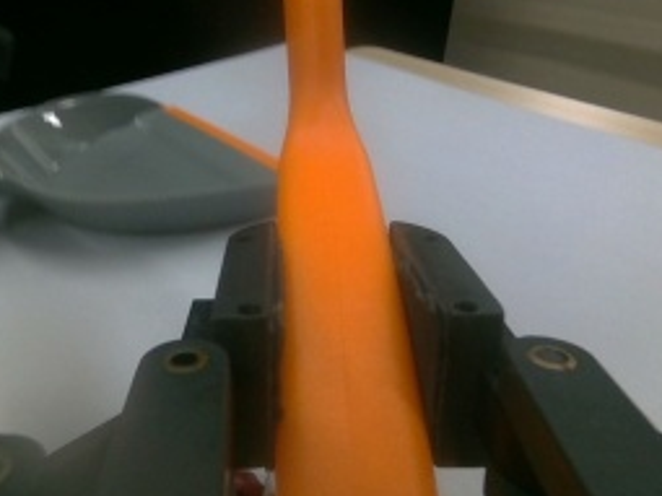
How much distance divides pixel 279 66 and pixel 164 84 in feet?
0.349

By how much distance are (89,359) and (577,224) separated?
23.6cm

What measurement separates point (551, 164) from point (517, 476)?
30.8 cm

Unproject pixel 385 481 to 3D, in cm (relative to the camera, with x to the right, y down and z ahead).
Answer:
(0.7, 2.9, 7.1)

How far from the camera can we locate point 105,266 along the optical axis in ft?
0.846

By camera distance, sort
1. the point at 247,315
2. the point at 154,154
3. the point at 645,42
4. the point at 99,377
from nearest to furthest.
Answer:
the point at 247,315 < the point at 99,377 < the point at 154,154 < the point at 645,42

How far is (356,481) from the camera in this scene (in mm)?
71

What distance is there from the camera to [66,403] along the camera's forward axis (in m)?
0.191

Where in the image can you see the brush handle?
(331, 198)

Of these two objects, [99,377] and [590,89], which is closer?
[99,377]

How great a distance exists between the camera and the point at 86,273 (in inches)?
9.95

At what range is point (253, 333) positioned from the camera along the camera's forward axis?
0.243ft

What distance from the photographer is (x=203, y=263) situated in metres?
0.260

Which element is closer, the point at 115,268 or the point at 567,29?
the point at 115,268

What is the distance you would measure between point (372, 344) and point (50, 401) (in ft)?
0.511

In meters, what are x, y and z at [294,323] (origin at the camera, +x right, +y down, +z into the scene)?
(-0.006, 0.011, 0.085)

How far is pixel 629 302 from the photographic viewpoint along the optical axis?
0.242 metres

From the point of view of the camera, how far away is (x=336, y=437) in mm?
75
